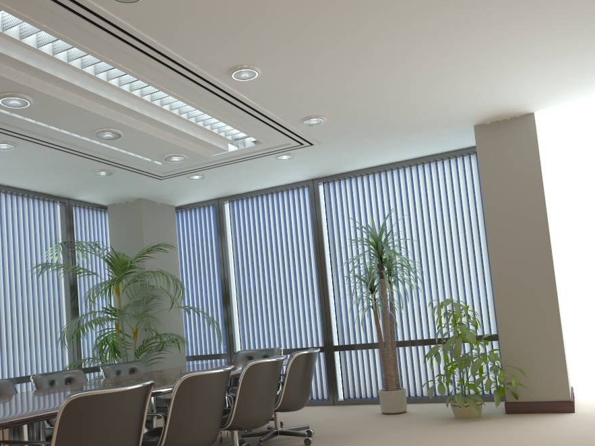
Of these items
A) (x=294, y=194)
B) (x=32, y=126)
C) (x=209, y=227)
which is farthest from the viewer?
(x=209, y=227)

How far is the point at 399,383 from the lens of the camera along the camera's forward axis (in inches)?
265

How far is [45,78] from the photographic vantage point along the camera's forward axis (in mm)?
4180

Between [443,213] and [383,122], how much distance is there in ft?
6.28

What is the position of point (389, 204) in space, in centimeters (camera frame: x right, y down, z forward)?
(120, -24, 782)

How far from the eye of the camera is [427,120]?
619 cm

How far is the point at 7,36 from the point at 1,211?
12.7 ft

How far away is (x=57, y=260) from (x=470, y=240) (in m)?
5.29

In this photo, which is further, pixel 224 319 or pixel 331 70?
pixel 224 319

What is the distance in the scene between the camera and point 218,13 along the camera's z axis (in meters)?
3.78

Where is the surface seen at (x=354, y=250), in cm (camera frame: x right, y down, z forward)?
(75, 37, 790)

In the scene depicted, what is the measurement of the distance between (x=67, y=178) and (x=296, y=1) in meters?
4.31

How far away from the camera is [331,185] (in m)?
8.15

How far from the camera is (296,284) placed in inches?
324

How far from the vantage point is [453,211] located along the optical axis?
7410 mm

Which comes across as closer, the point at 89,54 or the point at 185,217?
the point at 89,54

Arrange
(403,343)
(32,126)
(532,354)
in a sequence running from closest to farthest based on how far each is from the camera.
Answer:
(32,126), (532,354), (403,343)

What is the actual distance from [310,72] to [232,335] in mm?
4680

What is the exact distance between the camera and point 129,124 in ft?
16.4

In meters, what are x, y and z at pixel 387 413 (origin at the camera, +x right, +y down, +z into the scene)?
(1.02, 2.15, 6.55)

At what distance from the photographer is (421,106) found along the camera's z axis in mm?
5762

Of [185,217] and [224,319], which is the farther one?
[185,217]

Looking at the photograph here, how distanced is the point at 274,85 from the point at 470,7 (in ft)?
5.35
